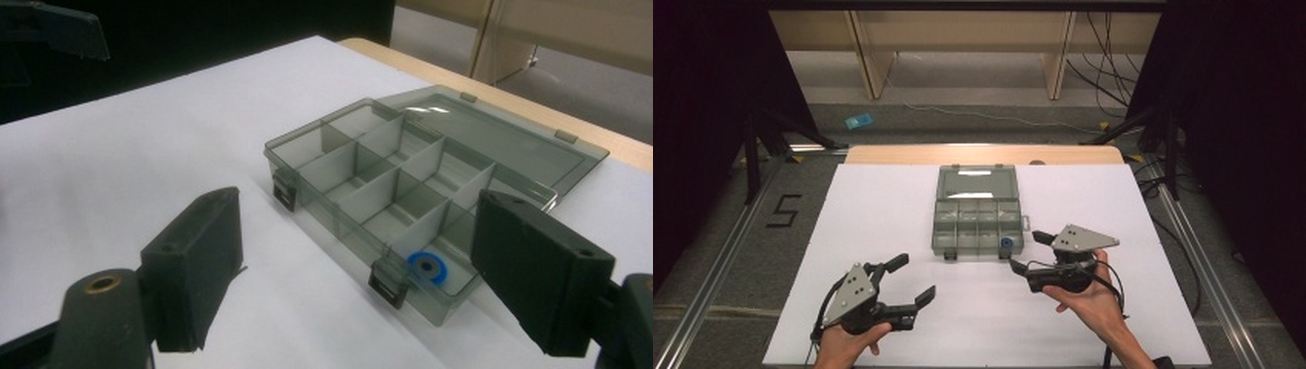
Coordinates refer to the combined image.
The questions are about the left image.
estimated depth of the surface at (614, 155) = 0.368 meters
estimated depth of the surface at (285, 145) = 0.305 meters
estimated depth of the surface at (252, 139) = 0.372 meters
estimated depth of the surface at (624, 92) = 1.740 meters
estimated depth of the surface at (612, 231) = 0.267 meters
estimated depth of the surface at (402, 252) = 0.231 meters
